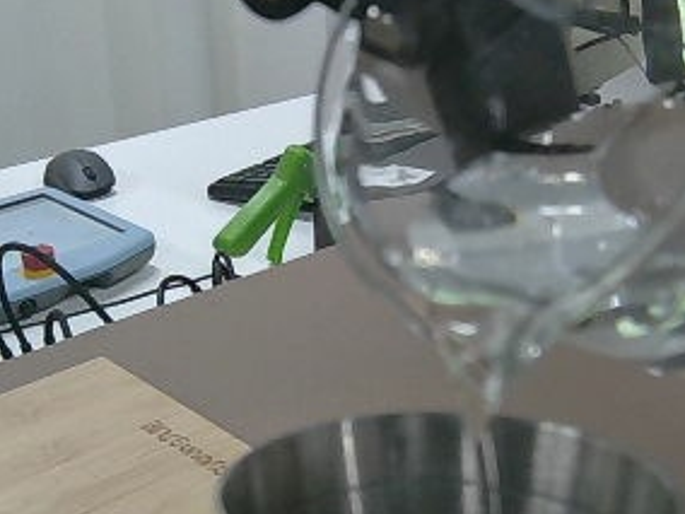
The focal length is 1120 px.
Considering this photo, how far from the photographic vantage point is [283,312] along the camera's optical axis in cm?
72.4

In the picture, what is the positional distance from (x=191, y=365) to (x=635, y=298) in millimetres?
529

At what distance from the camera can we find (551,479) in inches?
5.13

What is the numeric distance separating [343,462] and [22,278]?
0.888 m

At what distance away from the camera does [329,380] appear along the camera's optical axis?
25.10 inches

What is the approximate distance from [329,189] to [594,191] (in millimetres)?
37

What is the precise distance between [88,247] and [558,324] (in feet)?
3.097

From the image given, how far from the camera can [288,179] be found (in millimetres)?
1025

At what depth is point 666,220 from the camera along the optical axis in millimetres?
139

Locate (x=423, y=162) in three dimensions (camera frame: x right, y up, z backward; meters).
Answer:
(0.011, 0.013, -0.152)

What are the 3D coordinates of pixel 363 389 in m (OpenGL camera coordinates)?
(0.011, -0.074, -0.624)

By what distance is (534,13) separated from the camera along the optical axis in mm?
146

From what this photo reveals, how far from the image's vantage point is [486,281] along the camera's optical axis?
14.8 centimetres

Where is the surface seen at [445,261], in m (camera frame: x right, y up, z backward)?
(0.014, -0.001, -0.149)

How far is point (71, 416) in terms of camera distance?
0.571m

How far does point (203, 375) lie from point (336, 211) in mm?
499

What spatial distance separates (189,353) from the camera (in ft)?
2.205

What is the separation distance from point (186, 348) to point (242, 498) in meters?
0.561

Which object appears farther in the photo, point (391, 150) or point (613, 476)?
point (391, 150)

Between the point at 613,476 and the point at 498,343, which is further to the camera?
the point at 498,343
